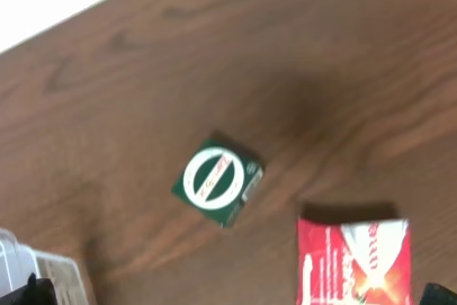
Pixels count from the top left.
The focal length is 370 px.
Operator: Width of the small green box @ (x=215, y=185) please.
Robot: roughly 6.3 centimeters
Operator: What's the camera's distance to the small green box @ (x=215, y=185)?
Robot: Depth: 32.5 centimeters.
